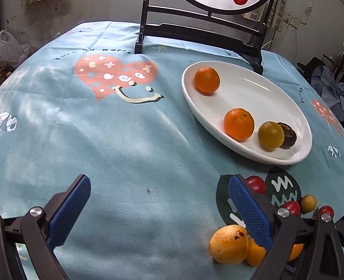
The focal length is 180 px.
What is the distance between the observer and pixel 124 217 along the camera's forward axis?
0.489 ft

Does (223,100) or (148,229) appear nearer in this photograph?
(148,229)

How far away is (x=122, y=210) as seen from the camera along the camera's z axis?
0.500 feet

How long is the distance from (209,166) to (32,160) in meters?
0.207

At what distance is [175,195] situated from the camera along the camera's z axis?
0.175m

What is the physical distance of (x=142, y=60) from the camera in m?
0.330

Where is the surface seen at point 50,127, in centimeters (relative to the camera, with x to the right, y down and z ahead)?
(-15.5, -1.3, 18.4)

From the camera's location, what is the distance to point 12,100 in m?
0.185

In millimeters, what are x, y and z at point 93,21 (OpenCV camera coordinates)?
(-480, -726, 819)

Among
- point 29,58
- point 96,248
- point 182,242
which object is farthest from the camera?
point 29,58

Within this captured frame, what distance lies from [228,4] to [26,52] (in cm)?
112.3

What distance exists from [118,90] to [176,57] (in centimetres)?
18.2

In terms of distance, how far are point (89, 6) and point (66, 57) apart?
0.832m

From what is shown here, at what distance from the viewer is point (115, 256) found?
12.3 cm

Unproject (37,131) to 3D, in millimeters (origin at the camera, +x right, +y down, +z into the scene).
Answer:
(-170, -8, 175)

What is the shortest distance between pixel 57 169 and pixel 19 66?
28.5cm

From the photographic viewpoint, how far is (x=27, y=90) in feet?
0.672

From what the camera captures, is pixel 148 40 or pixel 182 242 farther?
pixel 148 40

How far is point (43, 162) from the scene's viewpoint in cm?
15.6

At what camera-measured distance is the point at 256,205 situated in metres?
0.082

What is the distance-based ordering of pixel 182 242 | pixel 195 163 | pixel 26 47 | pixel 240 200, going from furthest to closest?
pixel 26 47, pixel 195 163, pixel 182 242, pixel 240 200

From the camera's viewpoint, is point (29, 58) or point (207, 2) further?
point (207, 2)

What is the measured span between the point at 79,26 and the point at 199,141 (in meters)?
0.565
